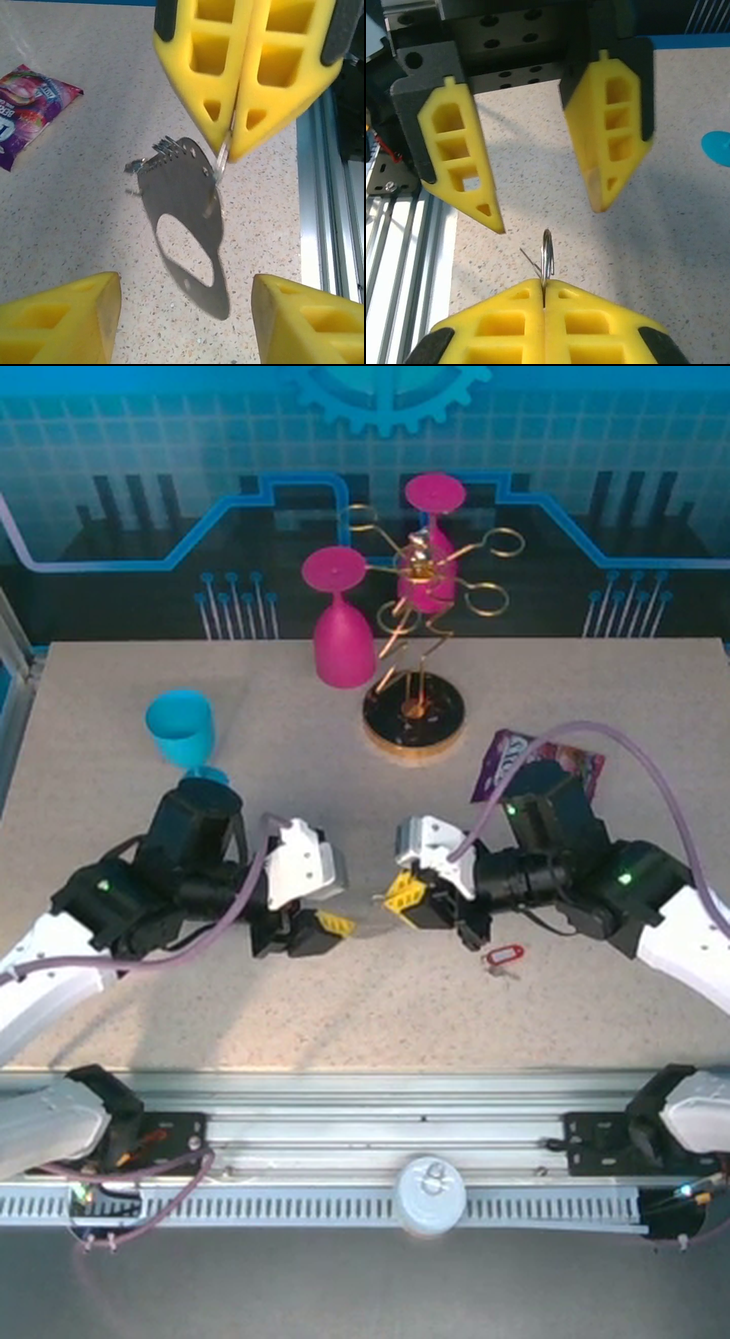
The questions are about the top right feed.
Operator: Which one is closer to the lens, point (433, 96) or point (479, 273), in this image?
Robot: It's point (433, 96).
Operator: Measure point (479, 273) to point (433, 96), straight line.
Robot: Looks like 27.3 cm.
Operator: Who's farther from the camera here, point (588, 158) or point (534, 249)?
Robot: That would be point (534, 249).
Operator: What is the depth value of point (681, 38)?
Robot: I'd estimate 67.4 cm.
